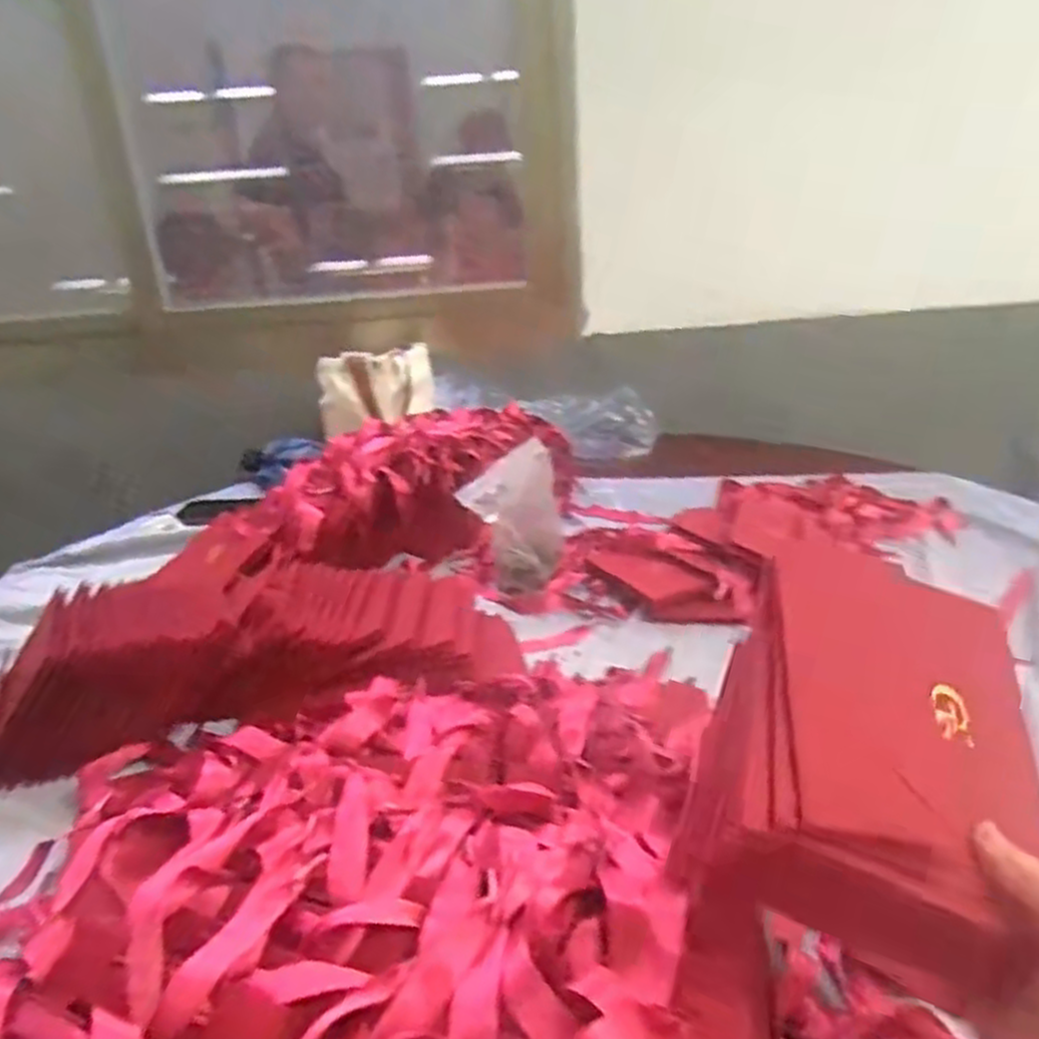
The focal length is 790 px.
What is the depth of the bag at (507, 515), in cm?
89.4
